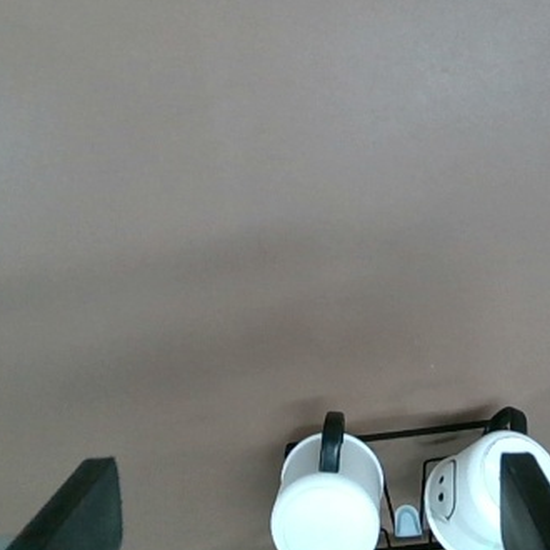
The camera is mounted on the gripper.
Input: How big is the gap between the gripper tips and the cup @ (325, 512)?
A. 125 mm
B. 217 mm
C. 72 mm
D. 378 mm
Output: D.
